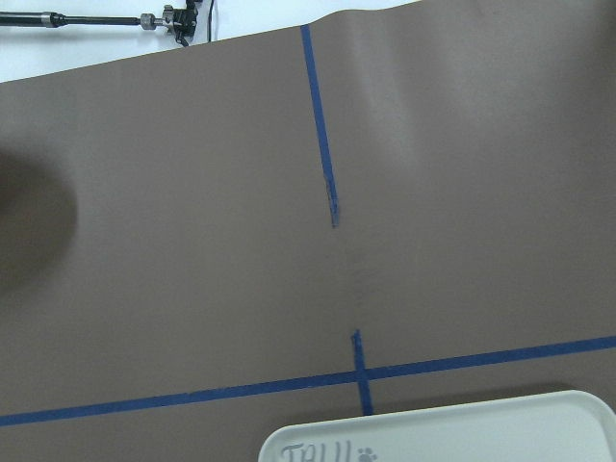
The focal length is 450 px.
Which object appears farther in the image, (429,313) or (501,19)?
(501,19)

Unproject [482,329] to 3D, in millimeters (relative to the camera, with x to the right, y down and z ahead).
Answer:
(159, 88, 410)

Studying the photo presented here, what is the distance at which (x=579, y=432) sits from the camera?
0.376 m

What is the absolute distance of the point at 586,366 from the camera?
1.281ft

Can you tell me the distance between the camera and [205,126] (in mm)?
506

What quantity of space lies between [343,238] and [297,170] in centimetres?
8.9

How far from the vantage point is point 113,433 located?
1.398 feet

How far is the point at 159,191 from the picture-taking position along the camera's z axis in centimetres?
49.1

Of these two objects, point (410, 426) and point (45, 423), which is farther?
point (45, 423)

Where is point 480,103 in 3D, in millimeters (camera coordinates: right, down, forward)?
(182, -137, 472)

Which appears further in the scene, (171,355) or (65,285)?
(65,285)

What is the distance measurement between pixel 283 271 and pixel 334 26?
294mm

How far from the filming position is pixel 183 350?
17.28 inches

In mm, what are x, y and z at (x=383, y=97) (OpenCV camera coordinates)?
(82, -148, 488)

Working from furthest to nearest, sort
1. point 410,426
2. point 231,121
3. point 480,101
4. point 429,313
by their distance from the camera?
point 231,121, point 480,101, point 429,313, point 410,426

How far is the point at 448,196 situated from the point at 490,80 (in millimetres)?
141

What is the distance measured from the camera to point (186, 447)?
0.414 meters

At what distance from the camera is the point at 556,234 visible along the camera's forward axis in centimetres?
42.5

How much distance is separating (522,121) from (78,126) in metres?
0.496

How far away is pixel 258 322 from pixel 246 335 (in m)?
0.016

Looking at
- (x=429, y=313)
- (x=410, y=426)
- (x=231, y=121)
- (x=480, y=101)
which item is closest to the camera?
(x=410, y=426)

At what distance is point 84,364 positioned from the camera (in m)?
0.448

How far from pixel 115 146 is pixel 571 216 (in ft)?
1.597
